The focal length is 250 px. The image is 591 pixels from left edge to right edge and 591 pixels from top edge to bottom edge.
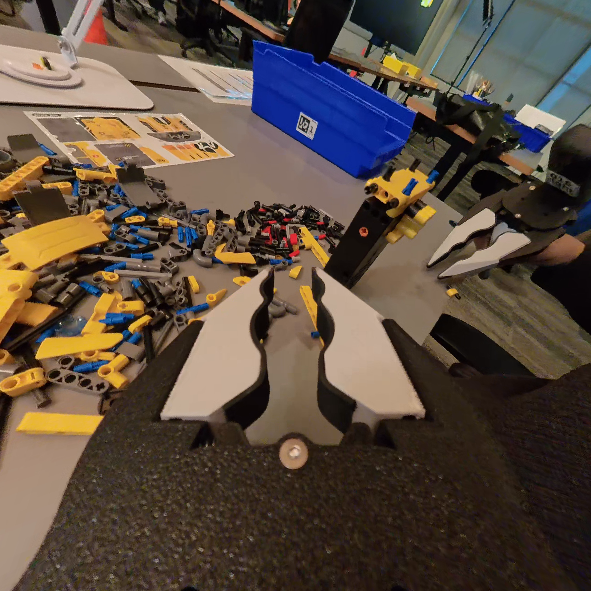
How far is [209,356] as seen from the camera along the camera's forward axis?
0.260ft

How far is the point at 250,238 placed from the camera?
266mm

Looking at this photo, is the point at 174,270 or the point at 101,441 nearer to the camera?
the point at 101,441

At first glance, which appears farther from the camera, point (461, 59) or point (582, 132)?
point (461, 59)

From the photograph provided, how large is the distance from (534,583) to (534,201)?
398mm

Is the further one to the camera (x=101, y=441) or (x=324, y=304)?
(x=324, y=304)

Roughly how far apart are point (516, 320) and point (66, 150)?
238.7 cm

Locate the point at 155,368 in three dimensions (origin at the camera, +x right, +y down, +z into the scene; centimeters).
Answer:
(-4.2, 2.2, 7.5)

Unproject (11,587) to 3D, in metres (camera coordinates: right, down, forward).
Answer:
(-0.110, 0.113, 0.096)

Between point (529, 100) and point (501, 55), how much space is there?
100.9cm

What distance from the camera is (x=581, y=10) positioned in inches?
157.59

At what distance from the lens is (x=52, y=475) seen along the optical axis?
11.7 cm

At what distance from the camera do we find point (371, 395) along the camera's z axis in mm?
68

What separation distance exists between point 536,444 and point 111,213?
0.378 metres

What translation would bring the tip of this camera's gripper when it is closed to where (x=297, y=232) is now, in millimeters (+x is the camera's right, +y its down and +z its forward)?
(2, -60, 142)

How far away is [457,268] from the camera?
31.1 cm

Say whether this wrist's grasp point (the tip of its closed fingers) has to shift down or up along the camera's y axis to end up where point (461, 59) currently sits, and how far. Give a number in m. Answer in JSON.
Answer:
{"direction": "up", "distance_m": 4.652}

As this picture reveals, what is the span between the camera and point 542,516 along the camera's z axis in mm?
146

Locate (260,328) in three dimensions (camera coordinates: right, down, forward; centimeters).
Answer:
(-1.4, 1.4, 10.2)

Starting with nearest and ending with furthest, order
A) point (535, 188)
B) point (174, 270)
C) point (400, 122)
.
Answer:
point (174, 270) < point (535, 188) < point (400, 122)

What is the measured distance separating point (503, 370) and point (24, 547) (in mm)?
541

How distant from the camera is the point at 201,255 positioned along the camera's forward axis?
0.221m

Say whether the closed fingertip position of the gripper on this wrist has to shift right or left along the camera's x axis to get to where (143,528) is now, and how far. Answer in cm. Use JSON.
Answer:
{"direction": "left", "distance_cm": 2.6}

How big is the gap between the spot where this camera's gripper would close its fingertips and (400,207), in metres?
0.080

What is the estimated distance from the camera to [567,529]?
13.6 cm

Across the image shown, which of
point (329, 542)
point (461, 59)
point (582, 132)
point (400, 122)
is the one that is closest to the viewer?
point (329, 542)

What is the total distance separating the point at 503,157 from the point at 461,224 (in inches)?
52.20
